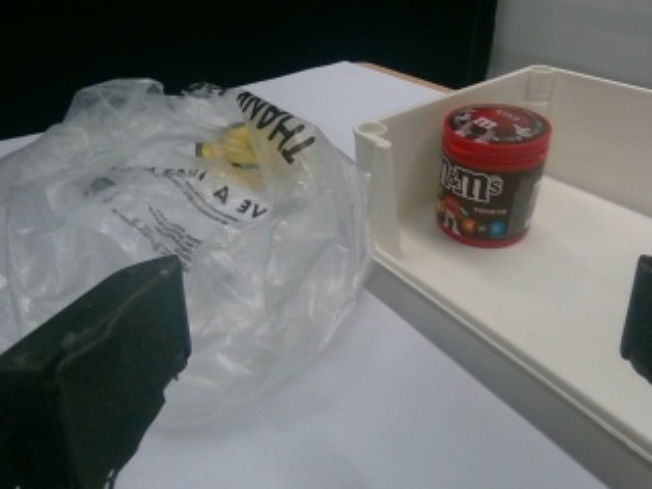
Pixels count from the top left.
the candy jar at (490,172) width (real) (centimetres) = 6
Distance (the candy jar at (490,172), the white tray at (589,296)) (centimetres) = 9
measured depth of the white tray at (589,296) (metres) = 0.25
